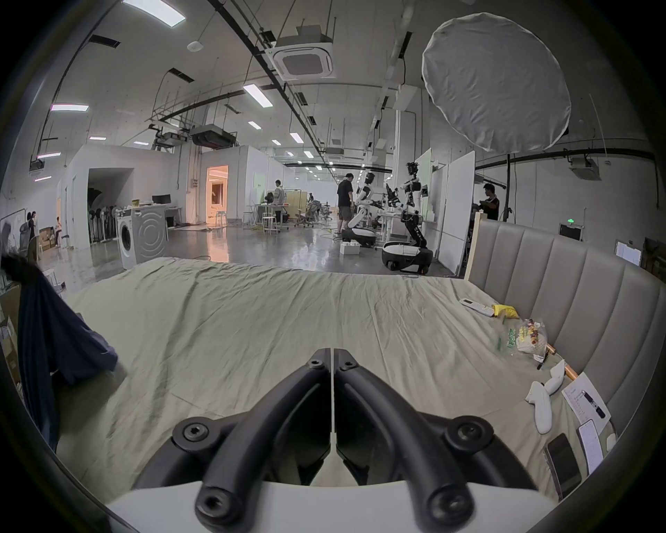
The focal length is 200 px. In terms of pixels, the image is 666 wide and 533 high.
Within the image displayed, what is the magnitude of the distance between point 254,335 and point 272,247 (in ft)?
11.306

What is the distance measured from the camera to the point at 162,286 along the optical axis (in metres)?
0.612

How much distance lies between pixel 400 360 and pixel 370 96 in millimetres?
7112

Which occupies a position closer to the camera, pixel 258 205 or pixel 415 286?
pixel 415 286

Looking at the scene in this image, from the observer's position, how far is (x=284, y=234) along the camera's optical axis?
5142mm

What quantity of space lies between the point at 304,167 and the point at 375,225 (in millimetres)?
4129

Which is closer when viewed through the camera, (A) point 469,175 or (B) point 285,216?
(A) point 469,175

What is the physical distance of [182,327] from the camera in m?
0.417

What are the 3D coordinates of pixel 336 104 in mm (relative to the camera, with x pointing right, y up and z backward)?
(129, 5612, -5303)

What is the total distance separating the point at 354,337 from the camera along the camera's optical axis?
48.0 centimetres

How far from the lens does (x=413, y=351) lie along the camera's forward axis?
0.428 meters

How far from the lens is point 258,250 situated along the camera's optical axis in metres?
3.476

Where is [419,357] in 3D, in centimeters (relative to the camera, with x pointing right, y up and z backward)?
(20.5, -21.4, -40.7)

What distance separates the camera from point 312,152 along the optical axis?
682.7 centimetres

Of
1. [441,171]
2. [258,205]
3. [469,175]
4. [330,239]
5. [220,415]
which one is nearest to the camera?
[220,415]

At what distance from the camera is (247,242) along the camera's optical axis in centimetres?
406.9

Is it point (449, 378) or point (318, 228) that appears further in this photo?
point (318, 228)

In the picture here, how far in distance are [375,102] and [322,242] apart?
511.4 centimetres

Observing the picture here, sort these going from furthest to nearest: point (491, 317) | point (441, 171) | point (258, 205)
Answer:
point (258, 205) > point (441, 171) > point (491, 317)

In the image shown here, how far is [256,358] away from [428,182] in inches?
155.92

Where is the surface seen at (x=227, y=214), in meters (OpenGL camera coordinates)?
(-3.898, 1.918, -6.429)

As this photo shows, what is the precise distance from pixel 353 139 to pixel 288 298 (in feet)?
25.878

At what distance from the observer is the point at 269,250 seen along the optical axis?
11.397 feet
